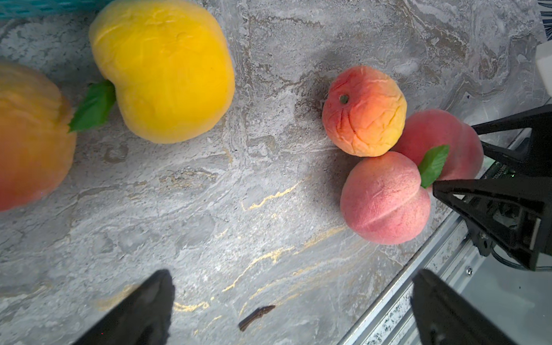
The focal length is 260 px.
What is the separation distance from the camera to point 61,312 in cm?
18.7

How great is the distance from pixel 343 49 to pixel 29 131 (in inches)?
9.26

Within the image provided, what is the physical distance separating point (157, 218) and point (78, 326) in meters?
0.075

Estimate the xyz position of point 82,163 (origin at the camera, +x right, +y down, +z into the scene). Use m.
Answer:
(-0.125, -0.007, 0.180)

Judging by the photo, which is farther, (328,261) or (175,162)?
(328,261)

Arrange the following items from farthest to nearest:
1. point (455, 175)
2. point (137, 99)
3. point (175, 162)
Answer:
point (455, 175) > point (175, 162) > point (137, 99)

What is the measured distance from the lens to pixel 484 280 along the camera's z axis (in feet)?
1.173

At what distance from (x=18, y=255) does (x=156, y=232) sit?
7.3 cm

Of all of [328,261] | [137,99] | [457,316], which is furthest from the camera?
[328,261]

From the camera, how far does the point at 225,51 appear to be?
0.148 meters

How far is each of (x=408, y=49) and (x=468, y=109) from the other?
0.424ft

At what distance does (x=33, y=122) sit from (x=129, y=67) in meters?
0.048

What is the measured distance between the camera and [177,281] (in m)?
0.211

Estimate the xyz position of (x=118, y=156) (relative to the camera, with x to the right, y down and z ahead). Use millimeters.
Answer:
(-107, -12, 186)

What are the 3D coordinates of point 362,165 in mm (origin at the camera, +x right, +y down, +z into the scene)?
(75, -7, 221)

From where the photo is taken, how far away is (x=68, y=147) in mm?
145

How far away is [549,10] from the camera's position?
0.413 metres

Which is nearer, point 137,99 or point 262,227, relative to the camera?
point 137,99

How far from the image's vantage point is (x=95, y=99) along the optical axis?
0.442 feet

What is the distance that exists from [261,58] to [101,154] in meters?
0.134

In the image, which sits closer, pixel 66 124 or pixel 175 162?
pixel 66 124

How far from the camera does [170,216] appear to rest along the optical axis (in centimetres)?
20.3

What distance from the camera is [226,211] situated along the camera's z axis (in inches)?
8.59
